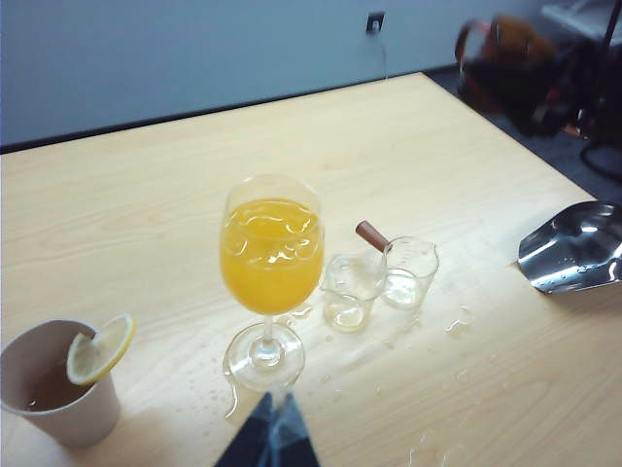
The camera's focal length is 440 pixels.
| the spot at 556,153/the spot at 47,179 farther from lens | the spot at 556,153 |
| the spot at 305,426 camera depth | 39.2 cm |
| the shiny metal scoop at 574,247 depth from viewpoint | 56.0 cm |
